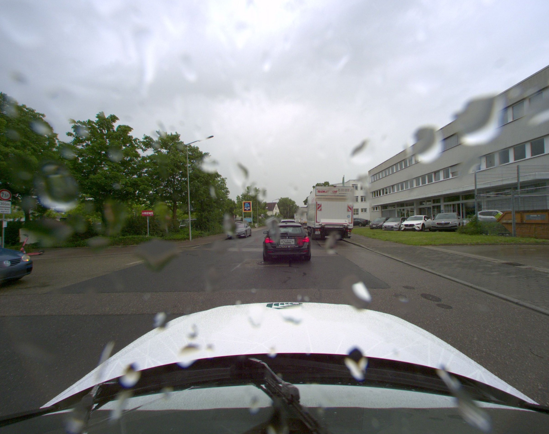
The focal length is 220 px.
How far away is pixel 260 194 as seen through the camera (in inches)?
2564

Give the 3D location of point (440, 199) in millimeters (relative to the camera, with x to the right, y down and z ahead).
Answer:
(23239, -2472, 30227)

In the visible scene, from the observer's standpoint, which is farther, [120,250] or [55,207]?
[55,207]

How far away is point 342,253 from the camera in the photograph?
33.2 ft

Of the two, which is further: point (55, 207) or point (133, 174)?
point (55, 207)

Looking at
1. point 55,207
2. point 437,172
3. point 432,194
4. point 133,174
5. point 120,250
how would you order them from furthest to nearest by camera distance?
point 437,172
point 432,194
point 55,207
point 133,174
point 120,250

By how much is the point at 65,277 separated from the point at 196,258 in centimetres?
398

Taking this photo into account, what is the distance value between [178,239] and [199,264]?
1158 centimetres

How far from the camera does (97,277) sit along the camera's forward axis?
261 inches

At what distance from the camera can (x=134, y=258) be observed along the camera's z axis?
1026 cm

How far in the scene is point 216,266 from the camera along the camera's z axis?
762cm

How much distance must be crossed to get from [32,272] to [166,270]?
11.3 feet

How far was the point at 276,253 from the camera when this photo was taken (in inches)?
294

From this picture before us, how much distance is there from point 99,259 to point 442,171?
3578 centimetres

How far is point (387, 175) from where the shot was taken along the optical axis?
42.7 metres

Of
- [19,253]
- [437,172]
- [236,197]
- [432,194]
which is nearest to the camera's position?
[19,253]

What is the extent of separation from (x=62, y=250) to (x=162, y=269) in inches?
488

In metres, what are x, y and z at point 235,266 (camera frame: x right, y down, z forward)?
(-1.30, 1.64, 7.46)

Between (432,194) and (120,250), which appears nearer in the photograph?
(120,250)

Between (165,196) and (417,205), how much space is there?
35.1m

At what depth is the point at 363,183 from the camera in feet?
215

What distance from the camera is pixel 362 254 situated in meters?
9.61

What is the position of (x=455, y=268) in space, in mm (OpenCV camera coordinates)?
(5507, 1540, 6544)
